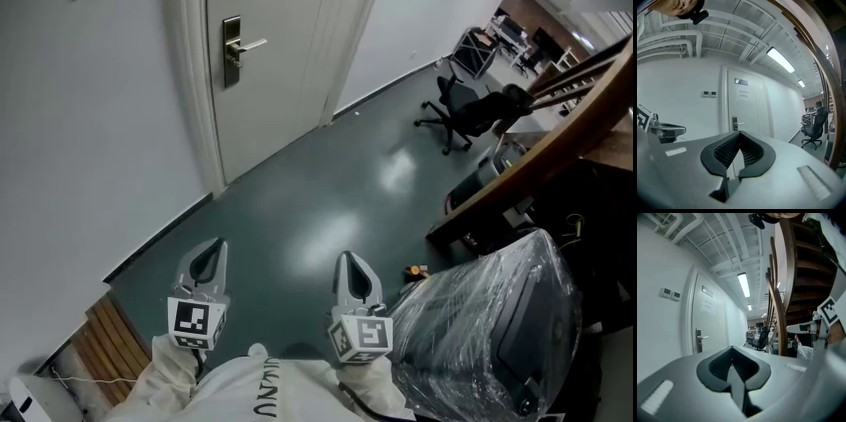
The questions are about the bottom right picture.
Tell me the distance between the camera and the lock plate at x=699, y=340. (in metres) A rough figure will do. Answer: 0.6 metres
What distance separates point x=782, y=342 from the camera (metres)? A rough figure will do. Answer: 1.1 metres
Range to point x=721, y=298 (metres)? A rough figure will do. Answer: 1.4 metres
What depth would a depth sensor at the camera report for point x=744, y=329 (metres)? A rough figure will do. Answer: 3.8 metres
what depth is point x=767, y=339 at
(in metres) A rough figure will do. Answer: 2.9 metres
